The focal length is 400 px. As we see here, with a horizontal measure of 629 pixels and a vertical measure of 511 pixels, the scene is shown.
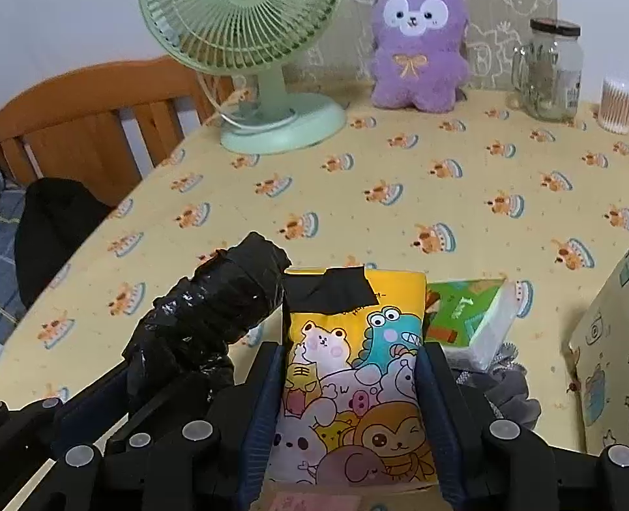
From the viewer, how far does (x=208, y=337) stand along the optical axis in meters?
0.156

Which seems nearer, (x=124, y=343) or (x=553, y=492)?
(x=553, y=492)

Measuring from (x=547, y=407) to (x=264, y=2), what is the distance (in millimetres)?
402

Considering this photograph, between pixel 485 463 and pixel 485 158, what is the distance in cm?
39.4

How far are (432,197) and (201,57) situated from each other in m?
0.274

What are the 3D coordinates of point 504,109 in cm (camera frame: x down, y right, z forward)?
(-20.9, 26.8, 50.1)

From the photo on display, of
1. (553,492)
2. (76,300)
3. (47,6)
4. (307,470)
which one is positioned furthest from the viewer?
(47,6)

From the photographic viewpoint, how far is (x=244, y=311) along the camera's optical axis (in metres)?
0.165

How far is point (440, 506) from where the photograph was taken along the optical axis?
0.536 feet

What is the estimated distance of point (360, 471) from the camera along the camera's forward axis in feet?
0.309

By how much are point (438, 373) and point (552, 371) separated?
161 mm

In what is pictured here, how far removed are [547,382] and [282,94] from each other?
1.485 feet

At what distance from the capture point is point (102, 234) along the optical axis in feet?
1.305

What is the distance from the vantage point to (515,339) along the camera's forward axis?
0.752 ft

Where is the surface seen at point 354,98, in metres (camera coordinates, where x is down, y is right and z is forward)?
(-0.239, 0.059, 0.579)

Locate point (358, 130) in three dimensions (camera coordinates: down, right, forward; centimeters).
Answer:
(-15.8, 5.4, 49.0)

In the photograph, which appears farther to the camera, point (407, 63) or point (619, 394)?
point (407, 63)

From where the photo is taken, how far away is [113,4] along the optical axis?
0.601 metres

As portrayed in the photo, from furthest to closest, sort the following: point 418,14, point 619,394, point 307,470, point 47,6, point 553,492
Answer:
point 47,6
point 418,14
point 619,394
point 307,470
point 553,492

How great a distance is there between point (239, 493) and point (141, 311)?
0.876 feet

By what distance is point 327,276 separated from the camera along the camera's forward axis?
132 millimetres

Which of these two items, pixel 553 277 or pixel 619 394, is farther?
pixel 553 277

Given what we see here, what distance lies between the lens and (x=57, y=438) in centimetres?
10.4
